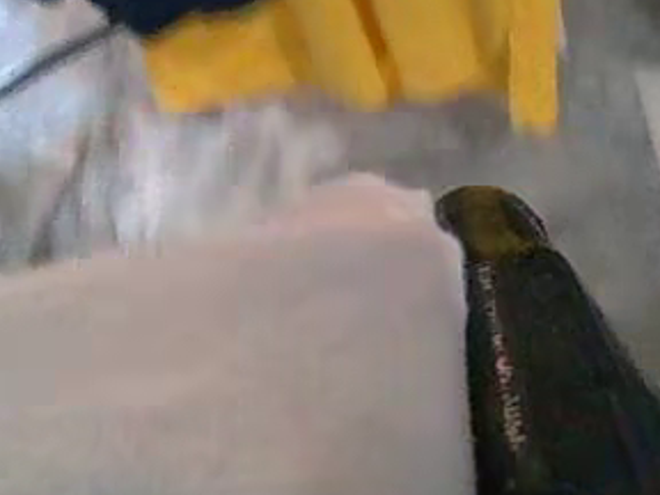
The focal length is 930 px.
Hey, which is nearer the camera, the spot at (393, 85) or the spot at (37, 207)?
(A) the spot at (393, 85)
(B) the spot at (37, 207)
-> A
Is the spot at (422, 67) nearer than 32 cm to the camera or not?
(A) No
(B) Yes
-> A
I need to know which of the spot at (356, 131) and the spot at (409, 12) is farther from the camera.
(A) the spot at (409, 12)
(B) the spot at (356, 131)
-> B
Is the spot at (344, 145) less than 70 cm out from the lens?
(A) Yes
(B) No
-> B
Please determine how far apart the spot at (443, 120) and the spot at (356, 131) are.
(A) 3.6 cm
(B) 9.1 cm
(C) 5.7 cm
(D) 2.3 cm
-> B
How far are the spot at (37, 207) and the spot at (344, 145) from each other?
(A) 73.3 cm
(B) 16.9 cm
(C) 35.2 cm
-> C
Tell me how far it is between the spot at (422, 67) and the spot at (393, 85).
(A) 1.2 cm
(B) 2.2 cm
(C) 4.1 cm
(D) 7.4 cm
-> C
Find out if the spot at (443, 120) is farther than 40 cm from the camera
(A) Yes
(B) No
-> A
